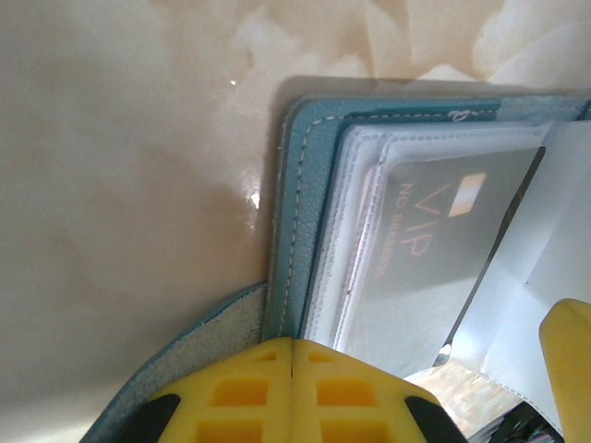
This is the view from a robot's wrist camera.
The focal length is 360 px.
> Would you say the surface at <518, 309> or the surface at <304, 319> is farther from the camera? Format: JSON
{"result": "surface at <518, 309>"}
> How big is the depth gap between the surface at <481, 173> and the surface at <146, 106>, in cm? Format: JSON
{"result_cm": 4.0}
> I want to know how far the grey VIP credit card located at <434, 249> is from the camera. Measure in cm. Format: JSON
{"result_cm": 10.0}
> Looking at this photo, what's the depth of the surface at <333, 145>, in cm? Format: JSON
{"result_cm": 6.7}
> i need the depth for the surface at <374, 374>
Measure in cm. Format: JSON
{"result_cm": 7.2}
